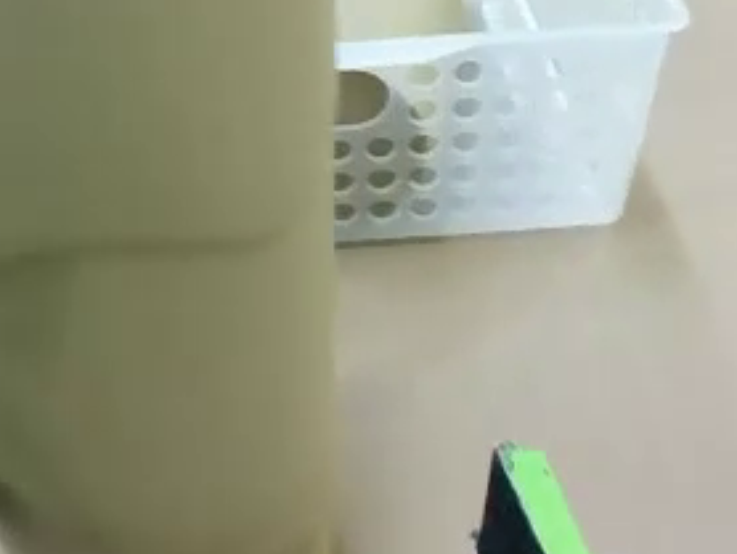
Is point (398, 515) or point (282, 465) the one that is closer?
point (282, 465)

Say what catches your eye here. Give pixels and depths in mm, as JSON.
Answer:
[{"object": "standing cup", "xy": [78, 173], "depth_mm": 94}]

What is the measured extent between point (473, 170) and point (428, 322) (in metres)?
0.04

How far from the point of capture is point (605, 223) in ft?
0.96

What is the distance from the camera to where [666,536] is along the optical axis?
0.20m

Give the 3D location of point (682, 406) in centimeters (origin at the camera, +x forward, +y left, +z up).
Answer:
(23.3, -7.9, -3.3)

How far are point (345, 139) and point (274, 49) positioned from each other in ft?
0.49

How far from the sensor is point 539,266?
0.910ft

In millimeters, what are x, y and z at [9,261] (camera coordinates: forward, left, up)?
(100, 39, 1)

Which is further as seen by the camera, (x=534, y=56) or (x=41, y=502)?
(x=534, y=56)

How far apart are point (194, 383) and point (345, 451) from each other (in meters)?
0.11

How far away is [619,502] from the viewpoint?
0.701 ft

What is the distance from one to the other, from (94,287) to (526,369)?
0.527 feet

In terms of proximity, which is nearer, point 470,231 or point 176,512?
point 176,512

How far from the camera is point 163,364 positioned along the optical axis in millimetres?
117

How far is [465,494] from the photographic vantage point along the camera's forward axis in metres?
0.22

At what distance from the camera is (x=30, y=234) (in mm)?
98

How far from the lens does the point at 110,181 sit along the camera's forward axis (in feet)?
0.32
